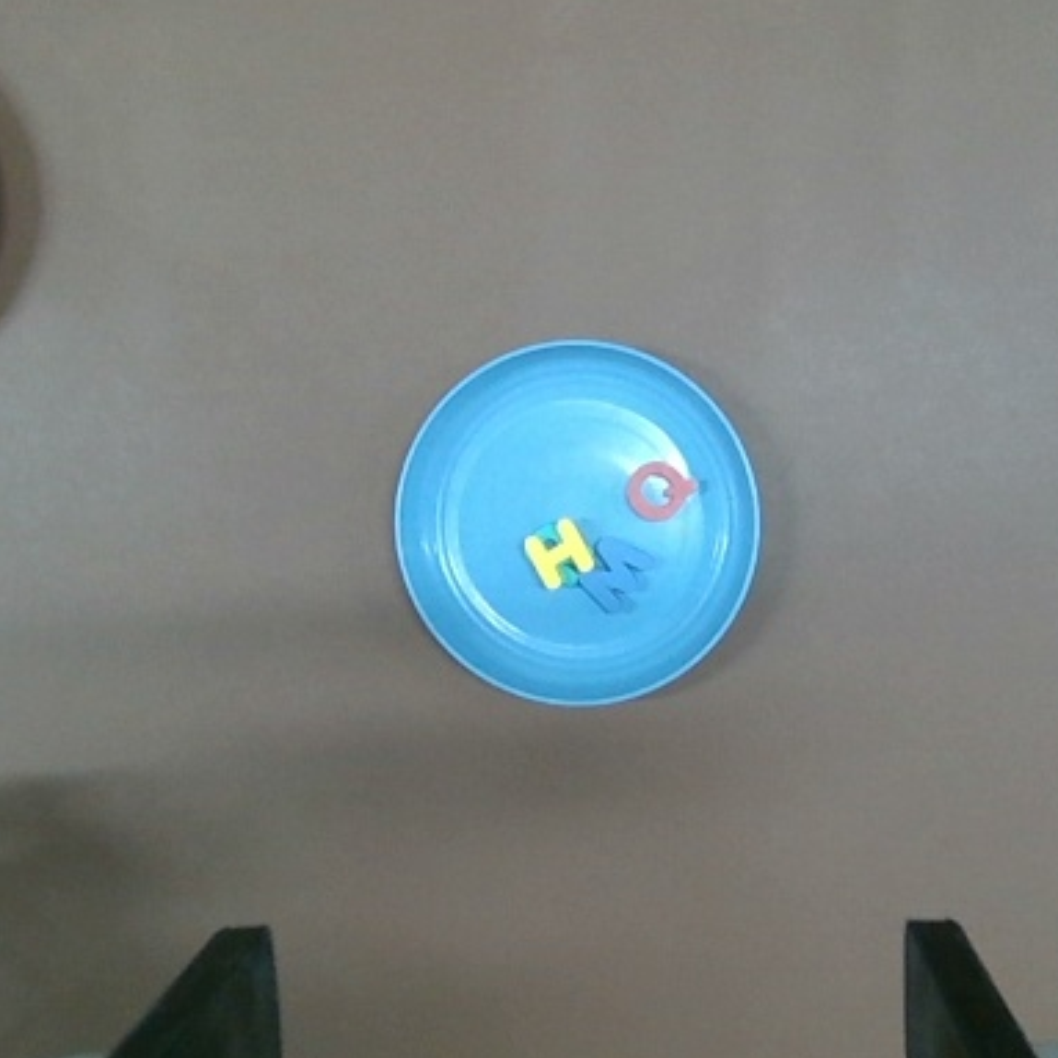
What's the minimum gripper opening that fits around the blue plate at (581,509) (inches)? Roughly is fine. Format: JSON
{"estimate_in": 8}
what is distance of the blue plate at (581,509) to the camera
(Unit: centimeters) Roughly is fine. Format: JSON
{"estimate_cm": 59}
